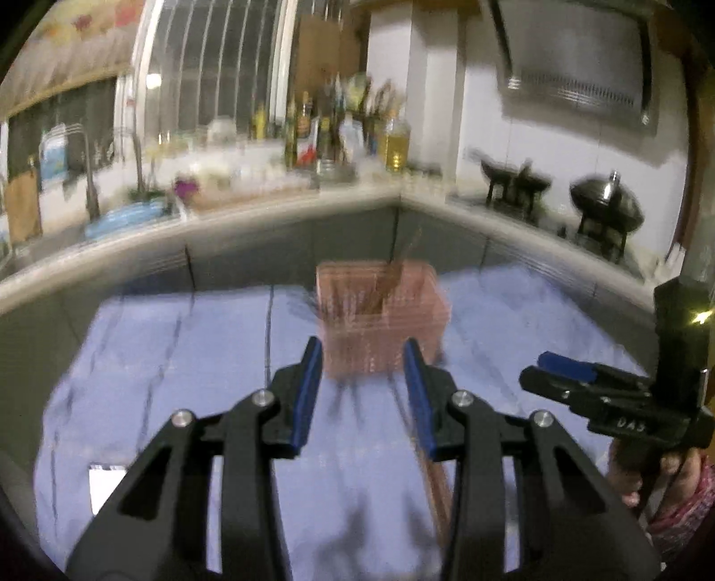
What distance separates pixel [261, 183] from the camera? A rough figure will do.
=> It's roughly 75 centimetres from the lens.
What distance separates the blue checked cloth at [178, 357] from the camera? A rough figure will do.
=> It's roughly 32 centimetres from the lens.
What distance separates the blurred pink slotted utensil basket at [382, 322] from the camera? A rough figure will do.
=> It's roughly 31 centimetres from the lens.
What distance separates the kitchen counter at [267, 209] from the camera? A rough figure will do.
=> It's roughly 66 centimetres from the lens.
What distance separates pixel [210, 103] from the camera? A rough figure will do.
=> It's roughly 96 centimetres from the lens.
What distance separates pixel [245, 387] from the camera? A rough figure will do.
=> It's roughly 31 centimetres from the lens.
